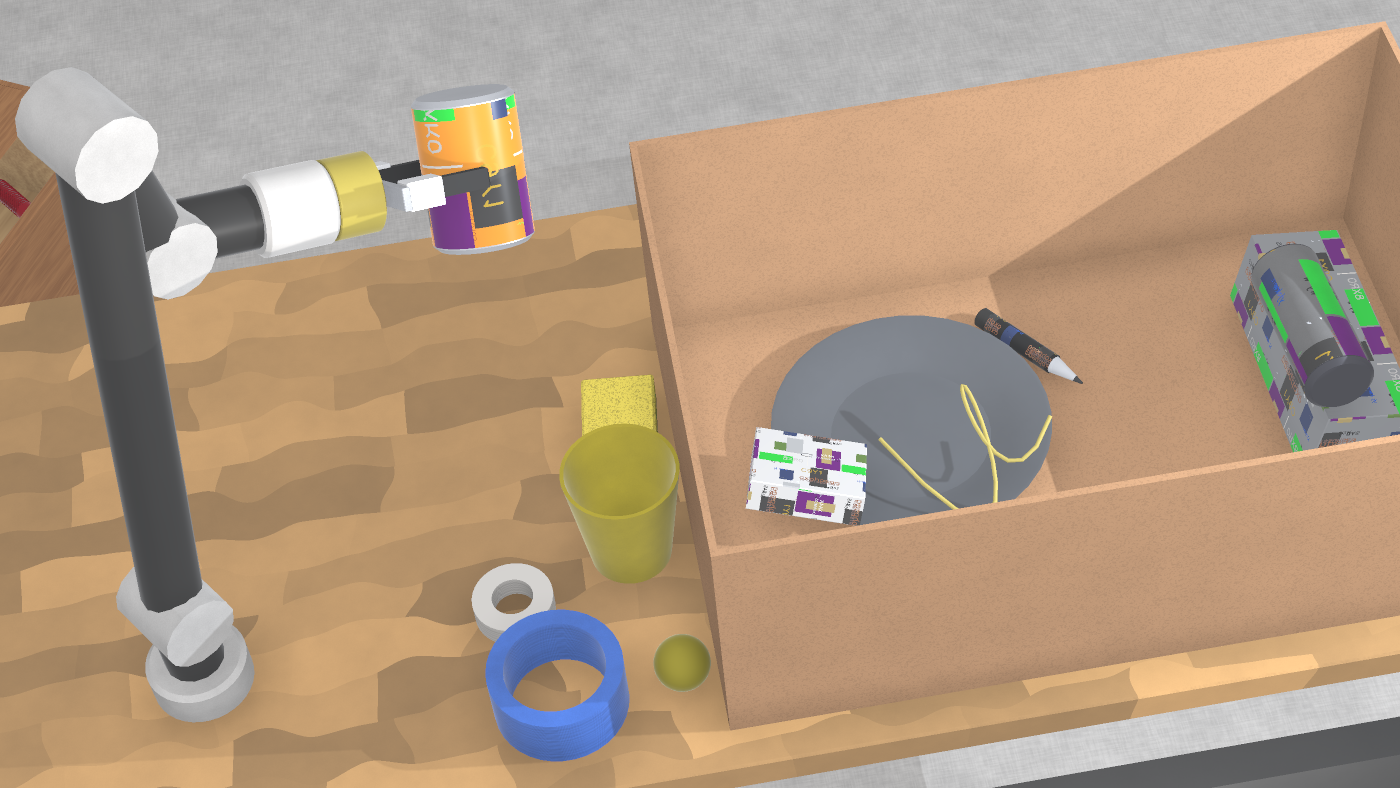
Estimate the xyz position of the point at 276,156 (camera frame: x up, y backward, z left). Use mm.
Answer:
(330, -3366, 589)

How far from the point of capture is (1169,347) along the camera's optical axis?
198.0 cm

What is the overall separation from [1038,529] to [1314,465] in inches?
7.53

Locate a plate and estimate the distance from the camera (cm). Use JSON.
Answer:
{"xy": [920, 411], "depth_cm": 195.0}

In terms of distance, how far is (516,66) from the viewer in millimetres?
3449

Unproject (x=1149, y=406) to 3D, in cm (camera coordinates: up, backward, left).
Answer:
(-1.0, -194.3, -36.1)

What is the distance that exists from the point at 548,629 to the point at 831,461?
257mm

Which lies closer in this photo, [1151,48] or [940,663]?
[940,663]

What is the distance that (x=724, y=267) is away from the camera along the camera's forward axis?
1983mm

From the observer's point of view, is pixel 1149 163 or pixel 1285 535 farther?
pixel 1149 163

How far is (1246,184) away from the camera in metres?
2.006

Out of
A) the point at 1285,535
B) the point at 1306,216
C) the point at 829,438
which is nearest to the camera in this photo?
the point at 1285,535

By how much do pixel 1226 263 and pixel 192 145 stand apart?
5.898 ft

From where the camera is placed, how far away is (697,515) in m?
1.725

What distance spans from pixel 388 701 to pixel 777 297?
0.477 m

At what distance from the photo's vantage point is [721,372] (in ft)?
6.548

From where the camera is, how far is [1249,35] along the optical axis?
3386mm

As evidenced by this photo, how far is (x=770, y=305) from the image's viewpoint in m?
2.028
